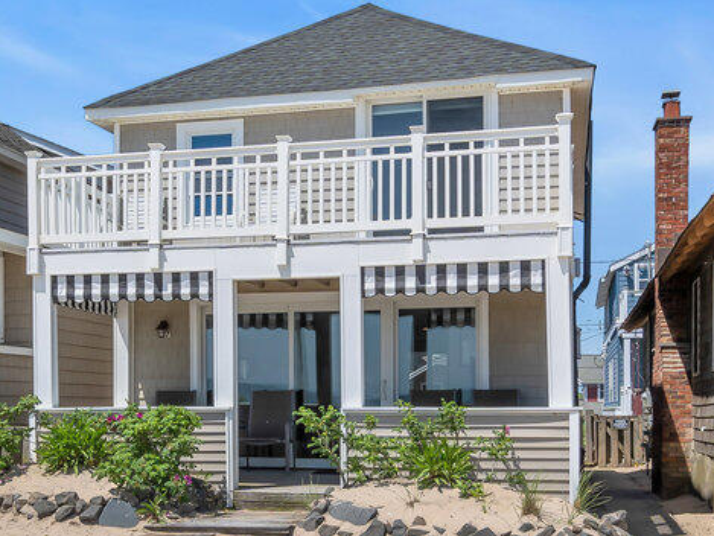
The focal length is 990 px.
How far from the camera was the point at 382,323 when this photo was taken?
1275cm

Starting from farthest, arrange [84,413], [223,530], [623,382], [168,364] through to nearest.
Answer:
1. [623,382]
2. [168,364]
3. [84,413]
4. [223,530]

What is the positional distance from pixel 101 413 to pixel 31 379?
3.78 m

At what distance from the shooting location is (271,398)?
42.1ft

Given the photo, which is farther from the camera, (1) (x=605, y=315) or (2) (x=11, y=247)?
(1) (x=605, y=315)

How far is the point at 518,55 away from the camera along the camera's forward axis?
1289 centimetres

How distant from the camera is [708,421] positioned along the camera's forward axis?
12.8 meters

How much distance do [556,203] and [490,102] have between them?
5.10 feet

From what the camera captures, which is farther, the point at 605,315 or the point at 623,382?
the point at 605,315

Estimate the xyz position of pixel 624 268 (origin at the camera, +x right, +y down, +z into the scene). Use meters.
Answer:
(10.25, 0.03, 38.32)

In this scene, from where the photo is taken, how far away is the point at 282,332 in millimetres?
13456

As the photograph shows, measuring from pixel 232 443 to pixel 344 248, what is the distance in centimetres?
249

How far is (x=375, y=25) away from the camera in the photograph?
50.1 feet

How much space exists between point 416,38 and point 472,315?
433 centimetres

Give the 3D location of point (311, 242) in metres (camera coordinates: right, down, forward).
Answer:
(-0.51, -0.28, 11.08)

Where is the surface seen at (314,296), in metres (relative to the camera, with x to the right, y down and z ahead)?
(-0.58, 0.38, 13.34)

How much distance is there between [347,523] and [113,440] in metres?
2.92

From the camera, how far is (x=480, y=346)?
40.8ft

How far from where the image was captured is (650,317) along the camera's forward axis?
17160 mm

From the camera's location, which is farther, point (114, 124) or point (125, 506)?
point (114, 124)

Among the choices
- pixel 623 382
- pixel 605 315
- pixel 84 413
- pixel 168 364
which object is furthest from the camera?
pixel 605 315

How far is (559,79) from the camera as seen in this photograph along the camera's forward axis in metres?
12.3

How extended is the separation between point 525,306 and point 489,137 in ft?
8.34
